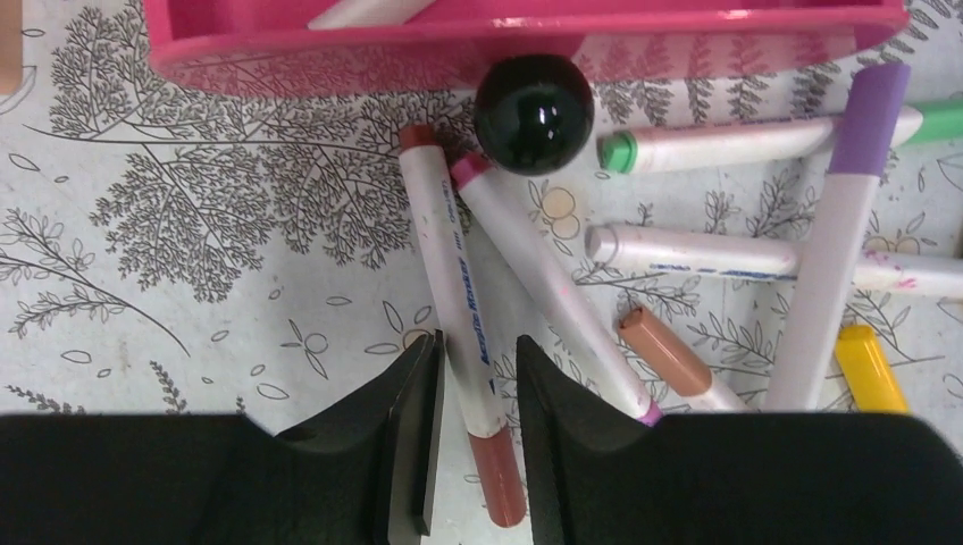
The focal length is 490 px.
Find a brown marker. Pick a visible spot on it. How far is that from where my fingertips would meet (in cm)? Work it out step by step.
Where the fingertips would meet: at (476, 339), depth ~ 14.9 cm
Brown marker: at (646, 335), depth ~ 14.7 cm
Ahead = object depth - fingertip depth = 14.7 - 14.9 = -0.2 cm
Right of the fingertips ~ 5.1 cm
Down from the fingertips ~ -0.1 cm
Total distance = sqrt(ahead**2 + right**2 + down**2) = sqrt((-0.2)**2 + 5.1**2 + (-0.1)**2) = 5.1 cm
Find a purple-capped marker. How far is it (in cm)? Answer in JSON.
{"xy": [830, 254], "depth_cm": 13.4}
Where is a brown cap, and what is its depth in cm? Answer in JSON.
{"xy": [416, 135], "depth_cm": 14.0}
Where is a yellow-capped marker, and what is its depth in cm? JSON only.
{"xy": [873, 386], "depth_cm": 15.1}
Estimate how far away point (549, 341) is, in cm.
15.4
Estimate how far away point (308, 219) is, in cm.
14.8
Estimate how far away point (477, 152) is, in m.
0.15
